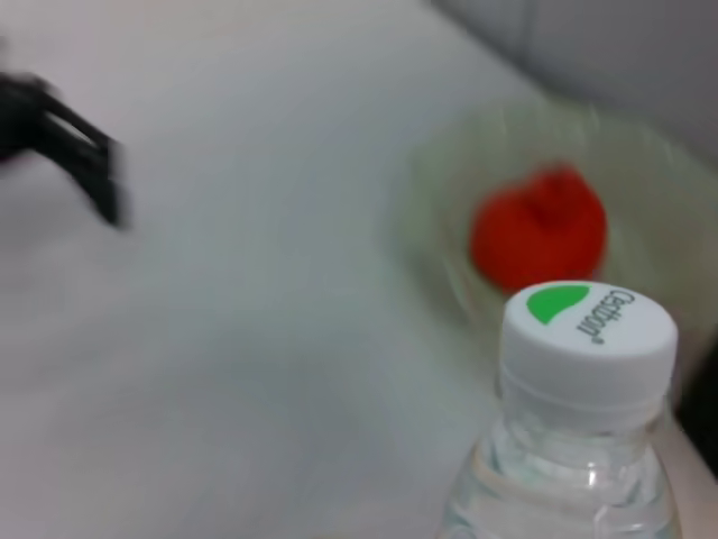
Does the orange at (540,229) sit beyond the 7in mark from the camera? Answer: yes
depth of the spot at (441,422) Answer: 14.9in
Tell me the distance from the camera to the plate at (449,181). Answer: 19.5in
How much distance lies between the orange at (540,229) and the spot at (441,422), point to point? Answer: 5.4in
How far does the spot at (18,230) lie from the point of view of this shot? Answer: 18.7in
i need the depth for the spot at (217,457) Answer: 14.1in
